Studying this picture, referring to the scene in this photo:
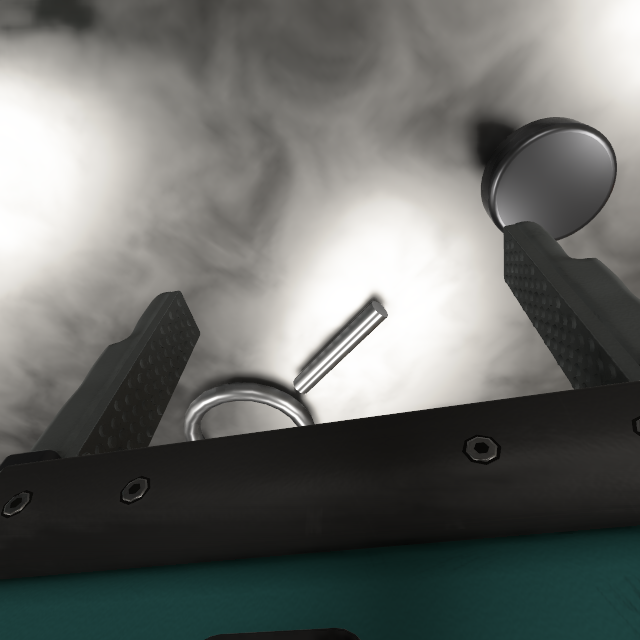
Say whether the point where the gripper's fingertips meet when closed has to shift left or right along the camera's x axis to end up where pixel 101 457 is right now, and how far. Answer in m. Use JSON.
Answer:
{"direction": "left", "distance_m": 0.043}

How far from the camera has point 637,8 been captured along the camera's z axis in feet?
0.732

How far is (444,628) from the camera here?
4.1 centimetres

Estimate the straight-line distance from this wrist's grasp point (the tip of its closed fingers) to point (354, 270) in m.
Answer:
0.165

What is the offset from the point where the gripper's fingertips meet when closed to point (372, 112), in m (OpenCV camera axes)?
(0.025, -0.110, 0.104)

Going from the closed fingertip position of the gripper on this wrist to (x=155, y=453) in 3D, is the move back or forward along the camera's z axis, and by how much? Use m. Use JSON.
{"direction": "back", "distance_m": 0.081}

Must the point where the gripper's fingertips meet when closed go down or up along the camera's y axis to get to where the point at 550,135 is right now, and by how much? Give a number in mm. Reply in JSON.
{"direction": "up", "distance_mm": 78}

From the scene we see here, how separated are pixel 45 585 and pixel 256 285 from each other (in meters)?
0.277

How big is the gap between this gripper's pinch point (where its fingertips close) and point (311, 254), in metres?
0.161

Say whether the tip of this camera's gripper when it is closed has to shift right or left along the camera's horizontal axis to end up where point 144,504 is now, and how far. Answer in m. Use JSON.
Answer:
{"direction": "left", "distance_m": 0.032}

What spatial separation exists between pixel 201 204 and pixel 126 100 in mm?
72

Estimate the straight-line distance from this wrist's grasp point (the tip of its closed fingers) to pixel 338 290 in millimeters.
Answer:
173

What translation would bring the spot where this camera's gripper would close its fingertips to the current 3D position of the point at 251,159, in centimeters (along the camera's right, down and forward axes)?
(-4.9, -8.9, 12.2)

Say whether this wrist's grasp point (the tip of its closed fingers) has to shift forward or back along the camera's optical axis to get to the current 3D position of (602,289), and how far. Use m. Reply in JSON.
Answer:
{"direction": "back", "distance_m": 0.054}

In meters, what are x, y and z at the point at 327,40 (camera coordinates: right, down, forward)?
(0.004, -0.152, 0.237)

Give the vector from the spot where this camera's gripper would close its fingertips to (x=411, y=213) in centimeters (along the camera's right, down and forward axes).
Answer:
(5.5, -5.8, 13.7)

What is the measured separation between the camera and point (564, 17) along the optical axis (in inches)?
8.92

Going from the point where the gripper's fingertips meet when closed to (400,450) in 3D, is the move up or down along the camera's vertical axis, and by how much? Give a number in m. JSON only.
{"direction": "down", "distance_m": 0.030}

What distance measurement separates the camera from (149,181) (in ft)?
0.935

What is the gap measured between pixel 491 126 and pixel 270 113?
5.16 inches
